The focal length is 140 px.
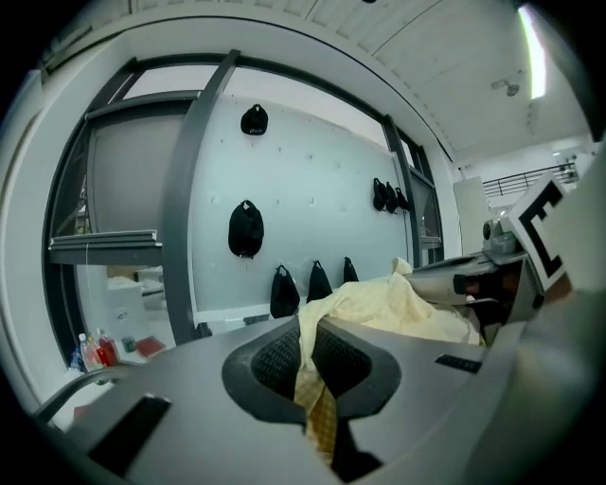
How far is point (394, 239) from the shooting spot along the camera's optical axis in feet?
3.595

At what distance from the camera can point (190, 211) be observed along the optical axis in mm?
499

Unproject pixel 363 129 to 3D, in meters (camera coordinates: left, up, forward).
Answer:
(-0.554, 1.099, 1.095)

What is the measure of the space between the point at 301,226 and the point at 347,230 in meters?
0.315

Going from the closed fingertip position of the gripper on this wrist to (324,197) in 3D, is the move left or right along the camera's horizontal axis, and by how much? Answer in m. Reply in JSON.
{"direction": "right", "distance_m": 0.105}

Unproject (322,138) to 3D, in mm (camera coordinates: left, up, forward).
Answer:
(-119, 719, 842)

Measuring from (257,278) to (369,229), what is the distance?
2.617ft

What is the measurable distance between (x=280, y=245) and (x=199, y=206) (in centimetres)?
41.0

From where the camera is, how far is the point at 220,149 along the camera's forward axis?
570 millimetres

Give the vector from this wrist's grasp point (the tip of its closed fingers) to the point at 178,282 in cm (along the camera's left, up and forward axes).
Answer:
(45.2, -8.1, 29.1)

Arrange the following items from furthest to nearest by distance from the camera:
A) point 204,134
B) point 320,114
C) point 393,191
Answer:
point 393,191 → point 320,114 → point 204,134

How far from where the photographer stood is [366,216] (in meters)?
0.956

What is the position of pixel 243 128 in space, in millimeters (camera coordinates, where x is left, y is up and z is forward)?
(328, 627, 615)

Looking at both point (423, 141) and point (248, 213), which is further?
point (423, 141)

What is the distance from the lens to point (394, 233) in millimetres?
1100

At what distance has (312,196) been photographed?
0.775 m

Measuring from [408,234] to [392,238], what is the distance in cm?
26.7

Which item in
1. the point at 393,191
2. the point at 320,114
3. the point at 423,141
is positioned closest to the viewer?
the point at 320,114

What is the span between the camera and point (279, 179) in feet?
2.289

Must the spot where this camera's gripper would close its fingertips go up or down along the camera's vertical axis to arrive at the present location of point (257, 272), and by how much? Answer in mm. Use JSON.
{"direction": "down", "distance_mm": 73}

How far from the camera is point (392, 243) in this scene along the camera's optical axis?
1080 millimetres

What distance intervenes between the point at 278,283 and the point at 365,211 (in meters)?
0.749

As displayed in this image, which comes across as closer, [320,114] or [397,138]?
[320,114]

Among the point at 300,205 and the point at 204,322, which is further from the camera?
the point at 300,205

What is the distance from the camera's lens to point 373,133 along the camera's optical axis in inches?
46.31

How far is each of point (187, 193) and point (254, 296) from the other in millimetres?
520

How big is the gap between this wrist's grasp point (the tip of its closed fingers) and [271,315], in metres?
0.619
